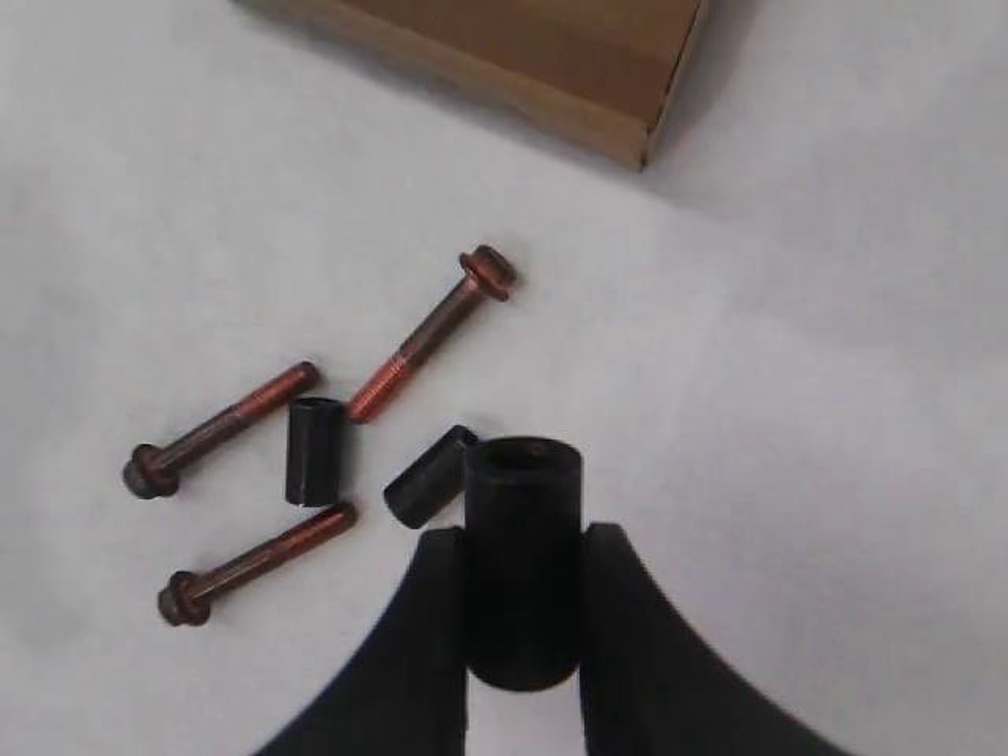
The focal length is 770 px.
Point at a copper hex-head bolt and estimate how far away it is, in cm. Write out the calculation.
Pixel: (492, 276)
Endpoints: (367, 381), (505, 258)
Size in pixels = sqrt((505 - 367)**2 + (381 - 258)**2) = 185 px
Actual size ~ 6.1 cm
Distance = focal length * actual size / size in pixels = 770 * 6.1 / 185 = 25.4 cm
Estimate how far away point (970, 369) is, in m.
0.236
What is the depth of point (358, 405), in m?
0.254
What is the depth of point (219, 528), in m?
0.277
